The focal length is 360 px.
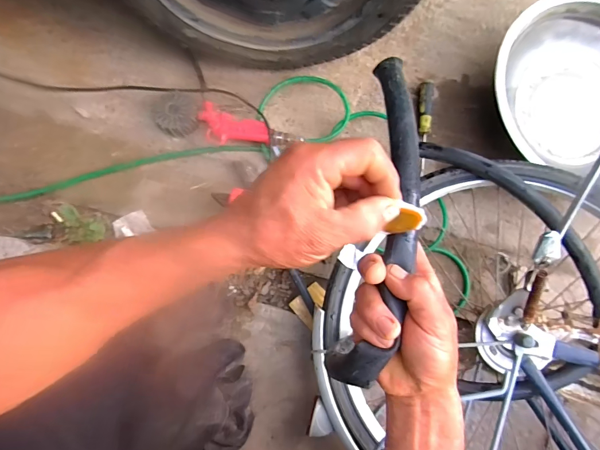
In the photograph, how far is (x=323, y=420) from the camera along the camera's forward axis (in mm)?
548

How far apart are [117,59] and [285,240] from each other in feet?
2.109

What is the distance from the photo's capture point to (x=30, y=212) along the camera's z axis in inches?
26.28

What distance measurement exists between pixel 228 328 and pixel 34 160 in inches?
17.69

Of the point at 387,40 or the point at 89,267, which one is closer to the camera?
the point at 89,267

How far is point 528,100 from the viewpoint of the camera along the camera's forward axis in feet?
2.274

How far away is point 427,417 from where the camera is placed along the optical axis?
10.93 inches

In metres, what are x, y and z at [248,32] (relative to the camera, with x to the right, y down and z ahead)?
(-0.077, -0.304, 0.614)

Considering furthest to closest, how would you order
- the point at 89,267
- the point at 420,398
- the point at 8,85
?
1. the point at 8,85
2. the point at 420,398
3. the point at 89,267

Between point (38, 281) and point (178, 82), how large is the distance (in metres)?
0.549

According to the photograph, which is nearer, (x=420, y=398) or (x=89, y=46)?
(x=420, y=398)

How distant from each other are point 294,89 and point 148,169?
1.016 ft

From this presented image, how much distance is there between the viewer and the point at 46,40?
0.721m

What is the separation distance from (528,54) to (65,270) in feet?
2.722

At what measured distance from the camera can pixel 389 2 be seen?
53.6 centimetres

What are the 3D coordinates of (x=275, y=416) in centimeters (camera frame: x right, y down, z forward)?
(-3.9, 33.1, 61.2)

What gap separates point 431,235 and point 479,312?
18.9 cm

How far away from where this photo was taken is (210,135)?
2.156ft

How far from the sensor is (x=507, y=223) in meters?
0.672

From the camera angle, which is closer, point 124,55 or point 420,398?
point 420,398

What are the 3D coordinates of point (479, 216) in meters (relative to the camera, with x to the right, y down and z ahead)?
(0.360, -0.014, 0.693)

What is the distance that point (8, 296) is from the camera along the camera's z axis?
0.234 meters

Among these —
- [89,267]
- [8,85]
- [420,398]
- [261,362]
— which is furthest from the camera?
[8,85]
